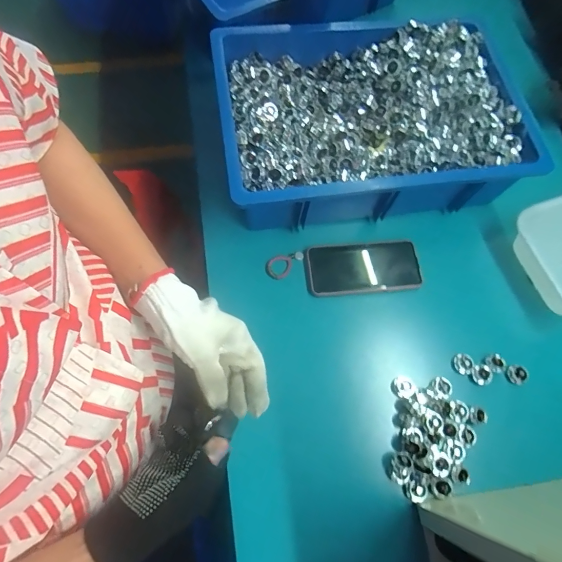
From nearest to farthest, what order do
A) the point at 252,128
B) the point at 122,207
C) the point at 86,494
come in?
the point at 86,494 → the point at 122,207 → the point at 252,128

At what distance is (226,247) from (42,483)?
17.22 inches

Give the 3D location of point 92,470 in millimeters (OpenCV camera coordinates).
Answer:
(-150, 151, 294)

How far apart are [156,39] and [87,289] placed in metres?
1.775

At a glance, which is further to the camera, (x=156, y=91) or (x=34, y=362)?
(x=156, y=91)

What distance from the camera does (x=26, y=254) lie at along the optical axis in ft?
0.726

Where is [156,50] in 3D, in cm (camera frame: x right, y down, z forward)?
(-56.9, -105.1, 168.4)

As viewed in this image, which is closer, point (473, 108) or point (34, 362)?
point (34, 362)

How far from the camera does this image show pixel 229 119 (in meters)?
0.529

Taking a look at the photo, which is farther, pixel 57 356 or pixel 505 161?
pixel 505 161

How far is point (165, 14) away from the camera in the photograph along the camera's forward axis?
5.174 ft

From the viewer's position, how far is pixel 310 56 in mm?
637

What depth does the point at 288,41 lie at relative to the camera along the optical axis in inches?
24.03

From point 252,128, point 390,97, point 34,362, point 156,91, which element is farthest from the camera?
point 156,91

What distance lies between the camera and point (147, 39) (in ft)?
5.457

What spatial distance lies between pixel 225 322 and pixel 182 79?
1.729m

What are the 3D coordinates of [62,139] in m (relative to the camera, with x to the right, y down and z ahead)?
(-0.203, -0.131, 0.342)

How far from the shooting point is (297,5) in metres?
0.635

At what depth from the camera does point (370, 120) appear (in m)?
0.601

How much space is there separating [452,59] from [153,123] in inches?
62.35

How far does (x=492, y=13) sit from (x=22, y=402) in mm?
1268

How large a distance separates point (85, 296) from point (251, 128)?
0.359 m

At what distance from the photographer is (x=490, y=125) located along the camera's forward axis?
57.1 centimetres
